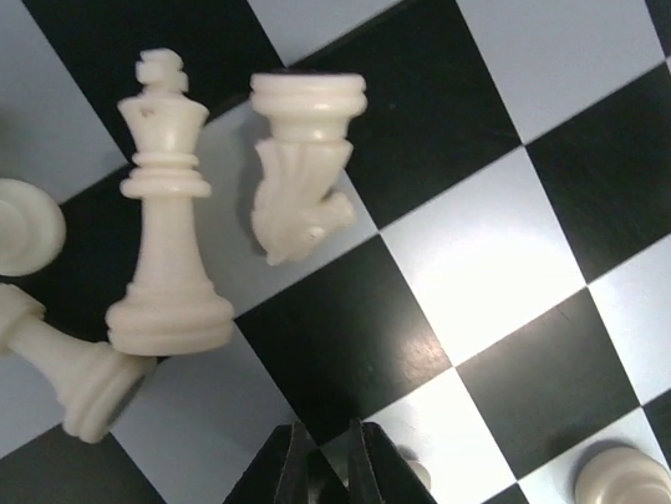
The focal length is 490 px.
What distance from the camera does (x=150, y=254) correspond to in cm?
7.5

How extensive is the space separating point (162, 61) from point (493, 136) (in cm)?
5.8

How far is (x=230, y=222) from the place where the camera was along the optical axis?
0.287 feet

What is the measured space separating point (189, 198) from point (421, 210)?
42 mm

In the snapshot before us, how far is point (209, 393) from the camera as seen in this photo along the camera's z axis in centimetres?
9.2

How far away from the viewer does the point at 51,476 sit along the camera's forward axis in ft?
0.296

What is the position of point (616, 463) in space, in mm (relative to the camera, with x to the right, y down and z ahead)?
(60, 45, 101)

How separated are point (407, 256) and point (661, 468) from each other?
0.238ft

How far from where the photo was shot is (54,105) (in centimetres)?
8.1

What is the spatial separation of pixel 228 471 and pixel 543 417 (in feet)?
0.218

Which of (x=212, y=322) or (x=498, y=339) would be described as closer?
(x=212, y=322)

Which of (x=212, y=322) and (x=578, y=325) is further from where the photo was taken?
(x=578, y=325)

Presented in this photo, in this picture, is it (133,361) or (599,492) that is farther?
(599,492)

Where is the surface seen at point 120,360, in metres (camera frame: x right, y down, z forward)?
(-0.034, 0.017, 0.075)

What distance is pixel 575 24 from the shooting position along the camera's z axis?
9.0 centimetres

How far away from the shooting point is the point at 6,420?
0.288 ft

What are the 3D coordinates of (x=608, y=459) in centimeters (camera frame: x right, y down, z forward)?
(5.8, 4.5, 10.3)

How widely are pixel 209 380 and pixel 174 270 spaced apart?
2.7 cm

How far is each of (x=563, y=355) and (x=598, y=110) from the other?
4.9 cm

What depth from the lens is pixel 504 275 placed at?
0.314ft

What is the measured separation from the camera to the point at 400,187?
90mm
